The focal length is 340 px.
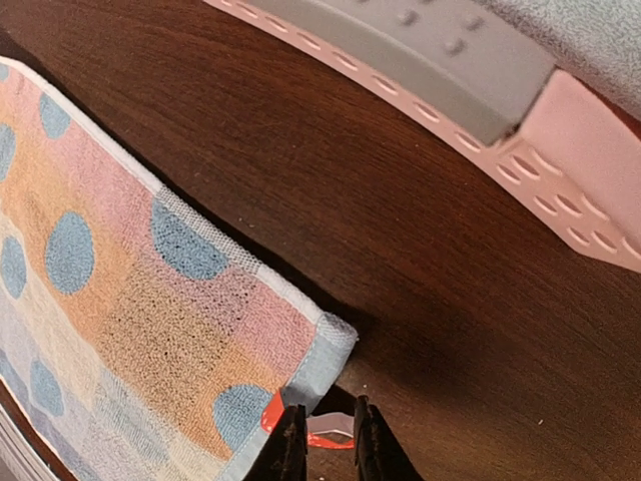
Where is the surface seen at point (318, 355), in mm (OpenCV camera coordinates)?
(-2, 44, 122)

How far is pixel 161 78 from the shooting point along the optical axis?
136 mm

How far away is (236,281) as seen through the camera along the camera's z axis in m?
0.13

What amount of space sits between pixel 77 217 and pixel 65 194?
1.9 cm

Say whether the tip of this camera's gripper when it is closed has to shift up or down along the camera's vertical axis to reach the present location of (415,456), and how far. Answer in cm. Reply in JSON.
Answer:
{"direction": "down", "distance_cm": 3.6}

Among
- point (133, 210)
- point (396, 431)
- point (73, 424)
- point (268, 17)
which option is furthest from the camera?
point (73, 424)

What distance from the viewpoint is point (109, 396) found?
0.15 metres

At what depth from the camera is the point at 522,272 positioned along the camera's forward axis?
10.6 cm

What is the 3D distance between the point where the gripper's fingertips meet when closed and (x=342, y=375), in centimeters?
3.1

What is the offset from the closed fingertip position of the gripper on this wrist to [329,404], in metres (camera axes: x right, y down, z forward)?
(0.000, 0.011, 0.032)

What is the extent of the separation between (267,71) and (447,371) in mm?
135

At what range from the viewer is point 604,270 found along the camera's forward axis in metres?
0.10

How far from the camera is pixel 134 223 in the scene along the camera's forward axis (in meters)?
0.14

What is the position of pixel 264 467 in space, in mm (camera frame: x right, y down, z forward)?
(-13, 49, 60)

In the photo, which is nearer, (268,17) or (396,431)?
(268,17)

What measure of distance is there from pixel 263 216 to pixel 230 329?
4.8cm

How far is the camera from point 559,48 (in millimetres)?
76

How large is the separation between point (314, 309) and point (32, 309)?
0.676 ft

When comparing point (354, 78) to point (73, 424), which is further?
point (73, 424)

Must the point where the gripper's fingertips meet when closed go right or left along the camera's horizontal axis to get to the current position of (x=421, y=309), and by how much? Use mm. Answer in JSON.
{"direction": "right", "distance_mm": 32}

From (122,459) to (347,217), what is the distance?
0.673 feet

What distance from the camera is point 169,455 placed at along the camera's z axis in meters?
0.15

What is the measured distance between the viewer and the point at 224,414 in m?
0.14

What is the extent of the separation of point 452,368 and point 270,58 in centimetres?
14.0

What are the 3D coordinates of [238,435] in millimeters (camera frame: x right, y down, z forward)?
(-40, 90, 134)

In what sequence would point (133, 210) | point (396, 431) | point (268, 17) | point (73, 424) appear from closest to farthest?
point (268, 17) < point (396, 431) < point (133, 210) < point (73, 424)

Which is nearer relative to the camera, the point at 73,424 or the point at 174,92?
the point at 174,92
